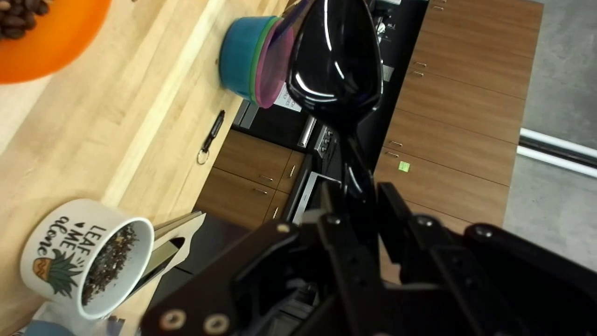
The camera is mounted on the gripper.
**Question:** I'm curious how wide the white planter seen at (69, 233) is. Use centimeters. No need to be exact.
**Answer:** 9

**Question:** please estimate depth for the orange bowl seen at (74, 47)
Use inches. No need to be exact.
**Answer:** 7

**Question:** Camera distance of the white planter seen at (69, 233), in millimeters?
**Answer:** 241

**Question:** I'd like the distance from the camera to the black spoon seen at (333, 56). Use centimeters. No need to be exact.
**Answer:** 17

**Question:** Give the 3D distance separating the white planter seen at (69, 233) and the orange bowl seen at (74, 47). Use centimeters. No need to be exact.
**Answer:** 13

